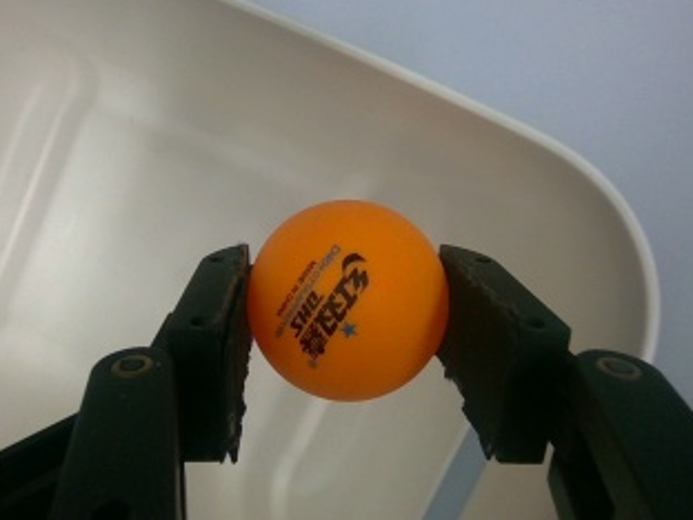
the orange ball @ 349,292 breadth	38 millimeters
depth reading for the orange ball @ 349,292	83 millimeters
